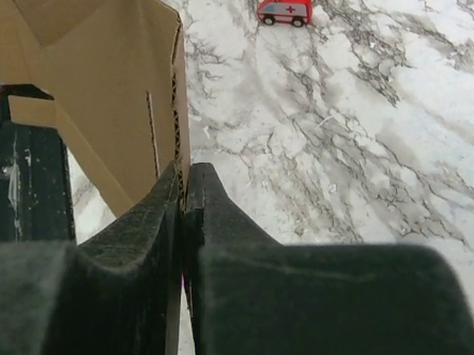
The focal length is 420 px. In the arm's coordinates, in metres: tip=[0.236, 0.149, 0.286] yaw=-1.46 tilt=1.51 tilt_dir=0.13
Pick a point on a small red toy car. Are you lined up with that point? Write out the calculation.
Small red toy car: at (281, 8)
Where the gripper would land if it went straight down: (275, 316)
Offset right in the picture ≈ 0.050 m
Offset up in the picture ≈ 0.351 m
Picture right, in the arm's axes = (cos(yaw), sin(yaw)) = (cos(-1.46), sin(-1.46)) = (0.111, -0.994)
Picture up, in the arm's axes = (-sin(yaw), cos(yaw)) = (0.994, 0.111)
Move = offset right × picture right + offset up × picture up = 0.050 × (0.111, -0.994) + 0.351 × (0.994, 0.111) = (0.354, -0.011) m
New position = tip + move = (0.236, 0.149) + (0.354, -0.011) = (0.590, 0.138) m
Distance to move = √(0.354² + (-0.011)²) = 0.354 m
Lined up (within 0.02 m)? 0.354 ≥ 0.02, so no
